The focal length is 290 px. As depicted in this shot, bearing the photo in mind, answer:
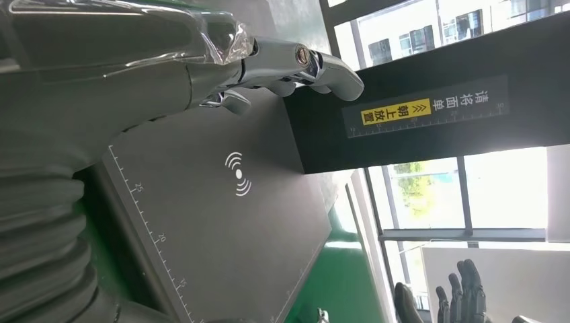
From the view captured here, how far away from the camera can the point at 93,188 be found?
21.8cm

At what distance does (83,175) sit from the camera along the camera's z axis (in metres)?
0.215

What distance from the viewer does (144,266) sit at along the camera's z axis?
9.38 inches

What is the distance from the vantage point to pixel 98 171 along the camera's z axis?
0.707 feet

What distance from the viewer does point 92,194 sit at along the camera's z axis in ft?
0.719

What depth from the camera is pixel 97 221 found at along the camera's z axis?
0.226 m

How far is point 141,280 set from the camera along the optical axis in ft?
0.788

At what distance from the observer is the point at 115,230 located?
228mm
